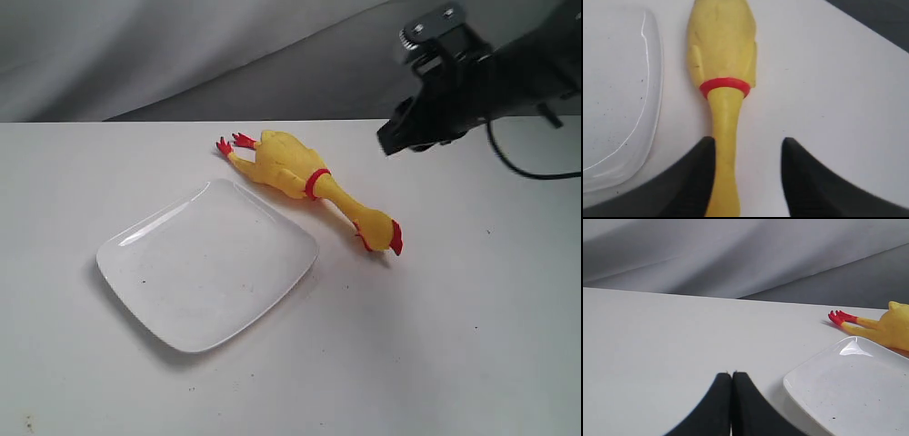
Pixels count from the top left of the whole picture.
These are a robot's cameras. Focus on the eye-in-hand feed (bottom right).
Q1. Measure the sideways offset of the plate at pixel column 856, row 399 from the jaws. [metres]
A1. 0.175 metres to the right

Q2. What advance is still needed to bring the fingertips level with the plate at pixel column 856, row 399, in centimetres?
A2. 22.8 centimetres

